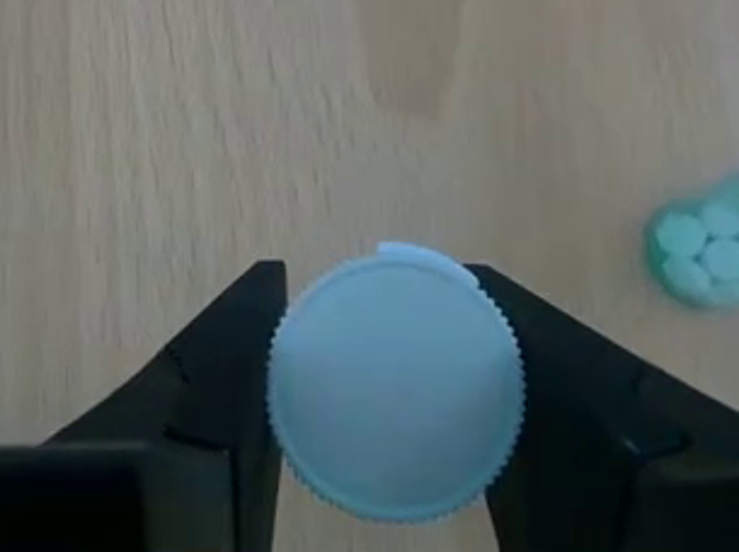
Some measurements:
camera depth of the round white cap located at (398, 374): 79 mm
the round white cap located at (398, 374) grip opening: 26 mm
